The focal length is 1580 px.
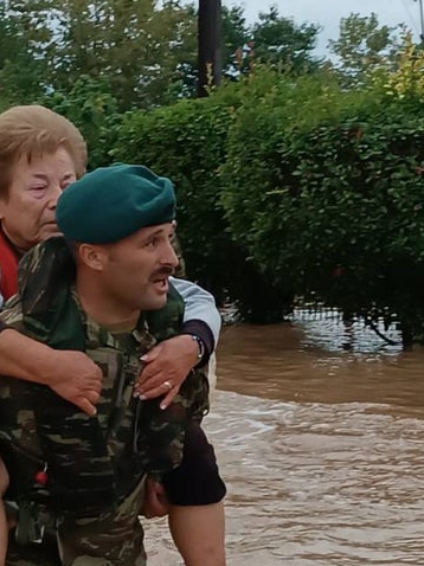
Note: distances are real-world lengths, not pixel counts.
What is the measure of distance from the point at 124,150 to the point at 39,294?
569 inches

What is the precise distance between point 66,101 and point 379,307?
45.2ft

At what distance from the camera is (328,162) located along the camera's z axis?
13.7 metres

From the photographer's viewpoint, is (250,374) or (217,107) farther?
(217,107)

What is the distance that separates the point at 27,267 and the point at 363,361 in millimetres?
10076

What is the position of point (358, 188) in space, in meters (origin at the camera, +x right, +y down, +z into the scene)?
(1.25, -0.80, 13.57)

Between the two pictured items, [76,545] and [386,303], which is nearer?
[76,545]

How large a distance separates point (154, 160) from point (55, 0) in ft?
106

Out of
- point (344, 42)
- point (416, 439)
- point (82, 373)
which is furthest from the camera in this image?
point (344, 42)

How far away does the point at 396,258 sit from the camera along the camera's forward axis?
13.5 m

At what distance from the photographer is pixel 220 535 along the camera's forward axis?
3673 millimetres

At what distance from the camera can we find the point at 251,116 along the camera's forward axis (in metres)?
14.8

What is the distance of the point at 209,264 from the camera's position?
16701 millimetres

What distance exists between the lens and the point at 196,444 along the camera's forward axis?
141 inches

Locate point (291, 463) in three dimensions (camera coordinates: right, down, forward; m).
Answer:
(0.45, 1.01, 8.80)

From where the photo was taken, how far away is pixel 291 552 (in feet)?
22.4

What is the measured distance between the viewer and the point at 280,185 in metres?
14.4

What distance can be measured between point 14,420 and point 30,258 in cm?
36

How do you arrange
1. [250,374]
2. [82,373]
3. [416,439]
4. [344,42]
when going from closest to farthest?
[82,373], [416,439], [250,374], [344,42]

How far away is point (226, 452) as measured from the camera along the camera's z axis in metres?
9.15

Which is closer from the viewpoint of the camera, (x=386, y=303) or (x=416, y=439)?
(x=416, y=439)

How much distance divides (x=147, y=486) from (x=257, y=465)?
5.27 metres

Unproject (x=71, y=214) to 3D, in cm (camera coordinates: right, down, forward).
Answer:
(-30, -14, 334)
